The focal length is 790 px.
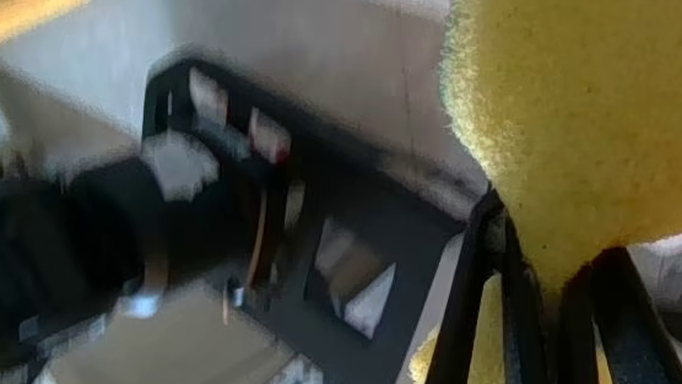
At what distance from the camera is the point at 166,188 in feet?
1.44

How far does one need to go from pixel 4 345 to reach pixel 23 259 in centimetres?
4.0

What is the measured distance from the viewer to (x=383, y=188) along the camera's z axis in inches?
16.87

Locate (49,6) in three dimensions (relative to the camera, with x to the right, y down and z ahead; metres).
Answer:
(-0.722, -0.463, 2.171)

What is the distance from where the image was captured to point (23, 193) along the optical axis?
40.2 centimetres

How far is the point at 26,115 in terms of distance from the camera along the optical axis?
10.366 ft

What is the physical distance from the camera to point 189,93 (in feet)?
1.64

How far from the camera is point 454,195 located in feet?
1.39

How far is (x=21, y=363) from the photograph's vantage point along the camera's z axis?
0.39m

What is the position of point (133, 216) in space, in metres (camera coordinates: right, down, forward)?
(-0.103, 0.013, 0.423)

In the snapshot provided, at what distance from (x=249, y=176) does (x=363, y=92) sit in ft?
4.29

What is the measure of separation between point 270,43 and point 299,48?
3.69 inches

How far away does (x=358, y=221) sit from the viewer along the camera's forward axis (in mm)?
446

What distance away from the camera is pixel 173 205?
1.430 ft

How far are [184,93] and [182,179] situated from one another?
7.5cm

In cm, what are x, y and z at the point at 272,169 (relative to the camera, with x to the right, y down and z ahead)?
(-3.7, -1.2, 46.8)
